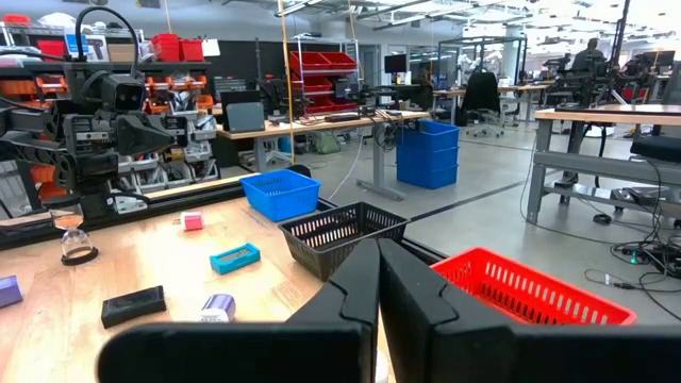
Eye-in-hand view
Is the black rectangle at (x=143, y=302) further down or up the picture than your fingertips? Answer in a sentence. In the picture, the black rectangle at (x=143, y=302) appears further down.
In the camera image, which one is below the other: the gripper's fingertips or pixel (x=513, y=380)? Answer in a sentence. Pixel (x=513, y=380) appears below the gripper's fingertips in the camera image.
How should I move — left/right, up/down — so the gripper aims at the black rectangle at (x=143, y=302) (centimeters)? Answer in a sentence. Correction is 23.3 centimetres to the left and 19.1 centimetres down.
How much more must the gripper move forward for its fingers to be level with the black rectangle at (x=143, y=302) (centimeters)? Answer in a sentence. It's 21.8 centimetres.
